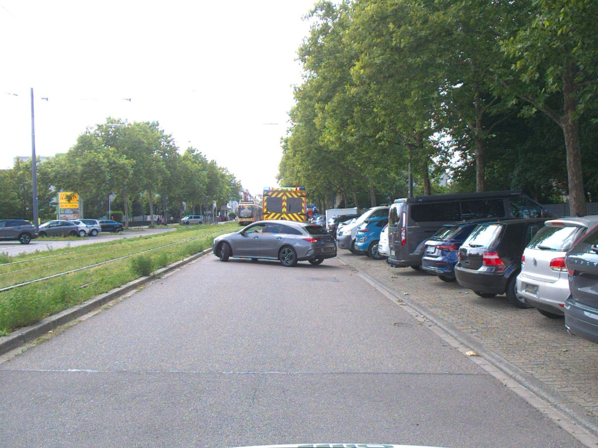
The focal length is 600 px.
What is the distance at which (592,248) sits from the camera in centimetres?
573

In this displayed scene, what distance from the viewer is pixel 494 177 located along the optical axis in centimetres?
3544

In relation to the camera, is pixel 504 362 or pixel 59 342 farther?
pixel 59 342

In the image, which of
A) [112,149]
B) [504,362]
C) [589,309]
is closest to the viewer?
[589,309]

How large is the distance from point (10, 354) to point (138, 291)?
5.56 m

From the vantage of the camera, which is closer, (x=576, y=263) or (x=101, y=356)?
(x=576, y=263)

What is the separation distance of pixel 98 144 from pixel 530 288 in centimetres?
5729

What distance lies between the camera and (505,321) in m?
8.81

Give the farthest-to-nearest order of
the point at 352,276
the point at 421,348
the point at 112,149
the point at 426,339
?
the point at 112,149, the point at 352,276, the point at 426,339, the point at 421,348

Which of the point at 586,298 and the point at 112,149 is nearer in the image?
the point at 586,298

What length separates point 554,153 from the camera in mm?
26711

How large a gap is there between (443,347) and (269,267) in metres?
11.6

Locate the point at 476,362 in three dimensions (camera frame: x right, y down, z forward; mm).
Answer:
(1942, 1449, 6569)

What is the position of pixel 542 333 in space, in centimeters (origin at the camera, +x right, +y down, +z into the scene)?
(322, 138, 789)

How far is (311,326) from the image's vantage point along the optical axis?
886cm

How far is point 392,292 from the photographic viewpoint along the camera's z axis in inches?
508

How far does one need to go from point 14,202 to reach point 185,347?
2123 inches

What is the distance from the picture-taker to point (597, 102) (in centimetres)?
1547

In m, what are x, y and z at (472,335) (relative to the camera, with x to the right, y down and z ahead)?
(2.32, 1.42, 8.01)

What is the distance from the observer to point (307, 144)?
5757 cm

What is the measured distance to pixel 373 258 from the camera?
22.7 meters

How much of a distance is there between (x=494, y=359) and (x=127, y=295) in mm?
7243

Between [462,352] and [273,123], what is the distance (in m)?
41.7
